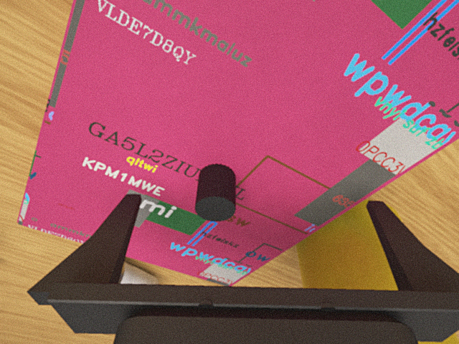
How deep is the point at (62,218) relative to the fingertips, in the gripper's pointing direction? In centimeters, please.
1.8 cm.
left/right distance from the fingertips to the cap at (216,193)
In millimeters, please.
16 mm to the left.
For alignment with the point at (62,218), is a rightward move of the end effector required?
No.
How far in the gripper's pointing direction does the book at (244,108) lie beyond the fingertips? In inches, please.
0.6 in.
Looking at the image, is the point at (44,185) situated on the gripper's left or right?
Left.
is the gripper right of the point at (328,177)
No.
